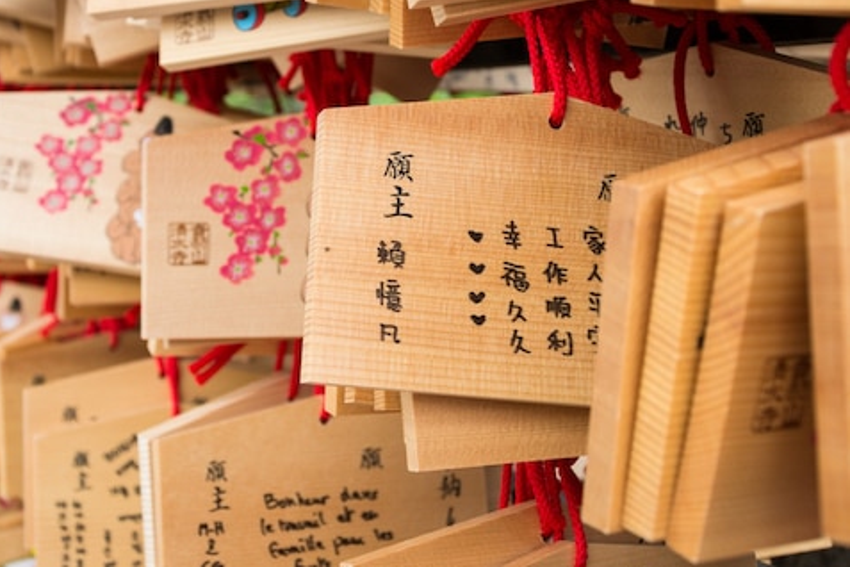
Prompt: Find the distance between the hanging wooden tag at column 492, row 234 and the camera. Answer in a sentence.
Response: The picture puts the hanging wooden tag at column 492, row 234 at a depth of 61.2 cm.

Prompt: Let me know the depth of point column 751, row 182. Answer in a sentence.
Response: In camera coordinates, point column 751, row 182 has a depth of 51.8 cm.

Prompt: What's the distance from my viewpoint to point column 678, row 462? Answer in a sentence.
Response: The distance between the lens and point column 678, row 462 is 52.5 cm.

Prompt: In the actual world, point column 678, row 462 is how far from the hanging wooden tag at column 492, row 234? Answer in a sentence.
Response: The vector from point column 678, row 462 to the hanging wooden tag at column 492, row 234 has a length of 11.3 cm.

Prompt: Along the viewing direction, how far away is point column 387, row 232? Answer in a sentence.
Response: Point column 387, row 232 lies at roughly 60.8 cm from the camera.

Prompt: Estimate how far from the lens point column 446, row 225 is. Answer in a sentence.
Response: In this image, the depth of point column 446, row 225 is roughly 61.1 cm.

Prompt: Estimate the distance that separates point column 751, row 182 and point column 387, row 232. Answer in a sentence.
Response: The 3D distance between point column 751, row 182 and point column 387, row 232 comes to 13.0 cm.

